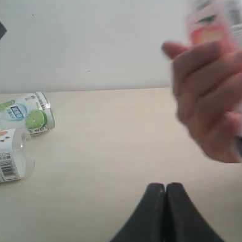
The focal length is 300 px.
- the green-spotted bottle located at <24, 113> left/right of gripper: left
- the green-spotted bottle located at <24, 113> forward separation from the gripper tips along the approach axis: 33.9 centimeters
